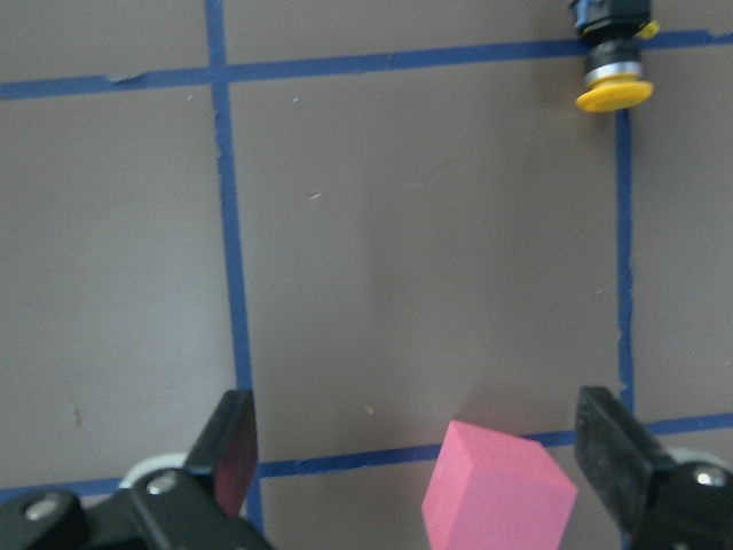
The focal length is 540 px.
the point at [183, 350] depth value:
13 in
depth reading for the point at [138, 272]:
12 in
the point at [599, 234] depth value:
13 in
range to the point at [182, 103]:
12 in
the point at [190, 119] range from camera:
12 in
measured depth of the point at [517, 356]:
13 in
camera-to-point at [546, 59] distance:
12 in
